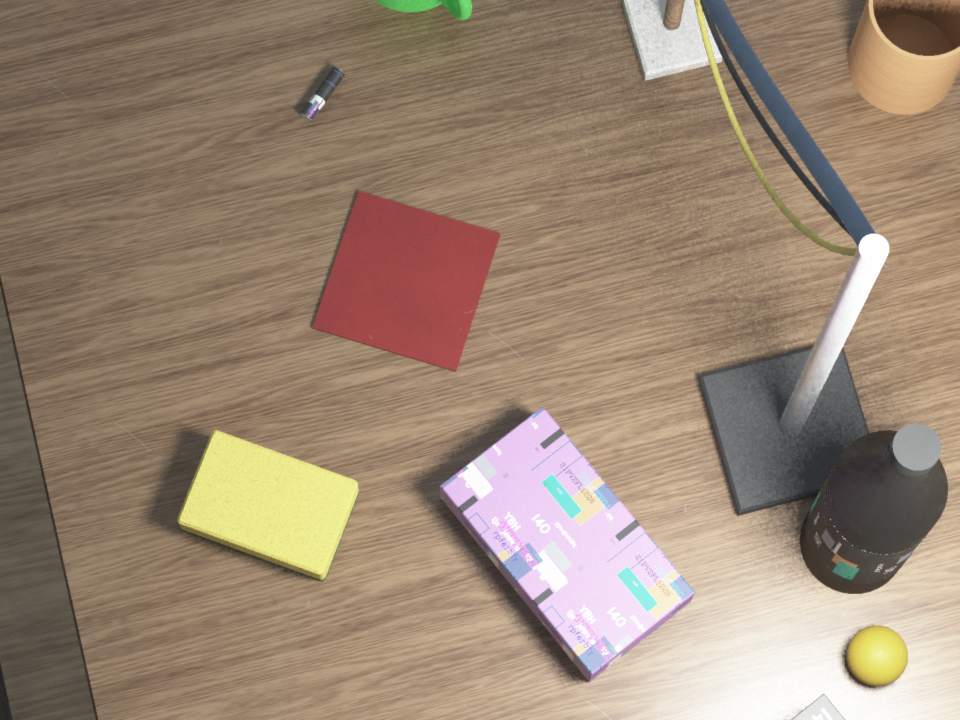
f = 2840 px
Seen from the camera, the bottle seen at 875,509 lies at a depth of 1.82 meters.
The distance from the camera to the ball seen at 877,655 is 1.97 meters.
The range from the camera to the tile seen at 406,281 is 2.08 meters.
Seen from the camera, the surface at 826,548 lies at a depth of 1.94 meters.
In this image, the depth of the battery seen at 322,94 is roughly 2.11 meters.
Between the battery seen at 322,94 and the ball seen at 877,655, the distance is 0.58 meters.
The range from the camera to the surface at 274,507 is 2.01 meters.
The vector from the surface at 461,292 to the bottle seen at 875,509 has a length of 0.40 meters.
